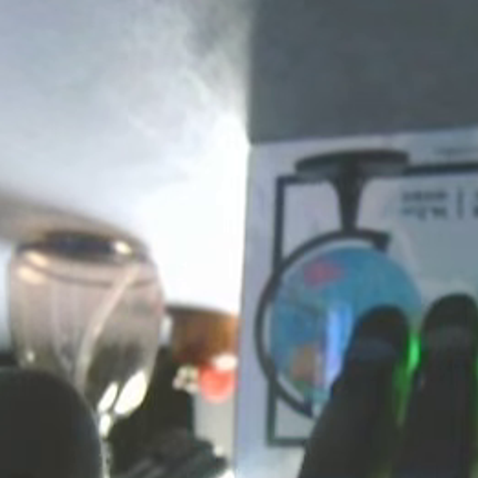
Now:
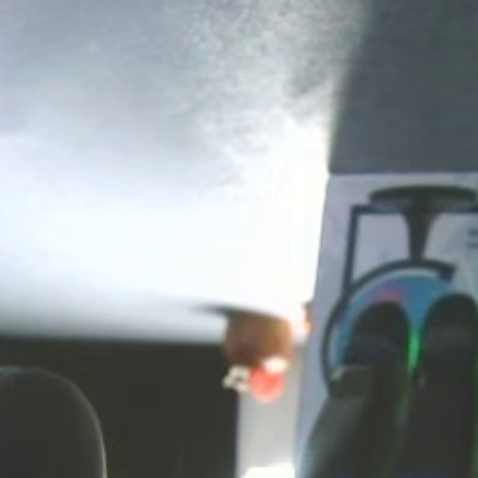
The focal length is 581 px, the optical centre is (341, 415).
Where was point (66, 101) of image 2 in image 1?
out of view
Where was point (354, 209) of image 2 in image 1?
[279, 180]
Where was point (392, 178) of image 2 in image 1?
[317, 144]
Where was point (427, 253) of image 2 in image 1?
[360, 222]
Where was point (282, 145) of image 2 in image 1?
[195, 112]
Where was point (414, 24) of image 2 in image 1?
out of view
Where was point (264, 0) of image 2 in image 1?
out of view
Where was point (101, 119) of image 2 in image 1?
out of view
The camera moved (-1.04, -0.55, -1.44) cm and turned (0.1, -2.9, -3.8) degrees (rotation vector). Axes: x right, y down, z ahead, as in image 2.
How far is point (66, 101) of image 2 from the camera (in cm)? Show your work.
Match in image 1: out of view, so can't triangulate
Estimated depth ≈ 18.9 cm
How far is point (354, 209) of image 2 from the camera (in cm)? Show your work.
Match in image 1: (279, 180)
Lens distortion: small
Corrected for the turn = (279, 180) rotated by (-0.1, 2.9, 3.8) degrees = (324, 179)
Disparity in x = 324 - 354 = -30 px
Pixels from centre = 324 - 341 = -17 px
Depth = (focal length · move right - pixels from centre · move ahead) / disparity = (581 · (-1.04) - (-17) · (-1.44)) / (-30) = (-604.24 - 24.48) / (-30) = -628.72 / (-30) = 21.0 cm
